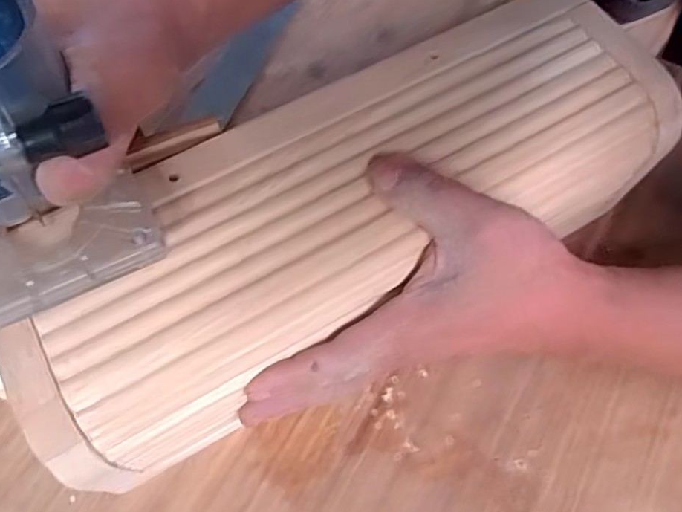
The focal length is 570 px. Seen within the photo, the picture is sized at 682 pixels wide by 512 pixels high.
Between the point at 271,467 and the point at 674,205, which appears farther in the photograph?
the point at 674,205

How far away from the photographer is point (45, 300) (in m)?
0.223

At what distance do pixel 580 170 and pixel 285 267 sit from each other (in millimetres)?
169

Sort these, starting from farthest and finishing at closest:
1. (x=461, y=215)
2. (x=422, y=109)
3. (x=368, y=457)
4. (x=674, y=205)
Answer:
1. (x=674, y=205)
2. (x=368, y=457)
3. (x=422, y=109)
4. (x=461, y=215)

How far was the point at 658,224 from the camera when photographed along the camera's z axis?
1.373ft

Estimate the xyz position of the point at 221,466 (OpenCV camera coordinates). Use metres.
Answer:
(-0.072, 0.125, 0.340)

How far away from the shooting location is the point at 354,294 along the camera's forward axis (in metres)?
0.280

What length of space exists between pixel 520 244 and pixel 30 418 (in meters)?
0.228

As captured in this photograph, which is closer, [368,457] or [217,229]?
[217,229]

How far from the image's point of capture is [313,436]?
0.348 metres

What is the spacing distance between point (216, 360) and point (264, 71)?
0.283 meters

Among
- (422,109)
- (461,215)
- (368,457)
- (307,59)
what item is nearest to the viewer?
(461,215)

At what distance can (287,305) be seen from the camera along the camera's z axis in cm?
27.0

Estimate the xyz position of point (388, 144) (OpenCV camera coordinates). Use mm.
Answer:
(24, -59, 300)

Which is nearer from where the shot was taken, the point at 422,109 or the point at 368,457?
the point at 422,109

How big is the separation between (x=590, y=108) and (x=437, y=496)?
0.235 metres

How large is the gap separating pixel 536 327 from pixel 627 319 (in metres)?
0.042

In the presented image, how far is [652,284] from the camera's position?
28.5 cm

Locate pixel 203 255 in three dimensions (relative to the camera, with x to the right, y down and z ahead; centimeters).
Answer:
(-6.6, -0.1, 27.0)

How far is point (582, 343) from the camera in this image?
0.962ft

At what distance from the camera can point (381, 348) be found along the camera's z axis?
27.1 centimetres

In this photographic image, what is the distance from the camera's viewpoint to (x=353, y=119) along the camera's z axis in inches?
12.01

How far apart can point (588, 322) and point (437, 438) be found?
0.399 feet
